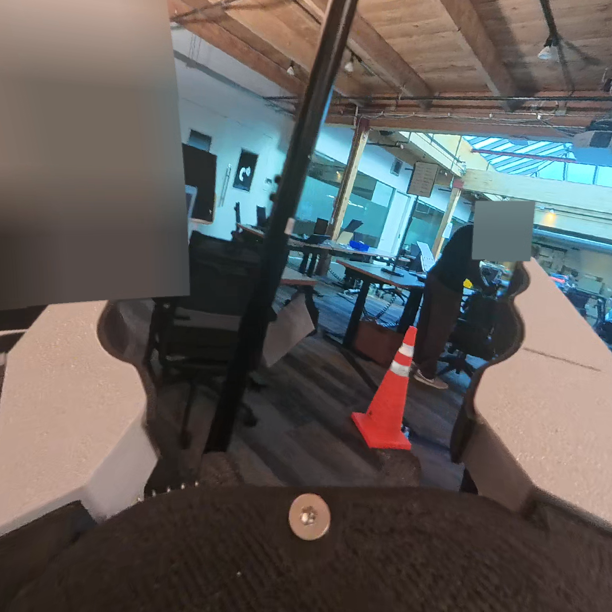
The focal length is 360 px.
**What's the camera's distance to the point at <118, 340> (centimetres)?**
approx. 9.7 centimetres

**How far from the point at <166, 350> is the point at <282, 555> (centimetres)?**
approx. 173.3 centimetres

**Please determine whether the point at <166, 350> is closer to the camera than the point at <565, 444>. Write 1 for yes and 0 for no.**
0

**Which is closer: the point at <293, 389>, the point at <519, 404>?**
the point at <519, 404>

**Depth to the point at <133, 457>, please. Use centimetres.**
approx. 6.9 centimetres

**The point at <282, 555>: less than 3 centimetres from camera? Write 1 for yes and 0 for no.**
0

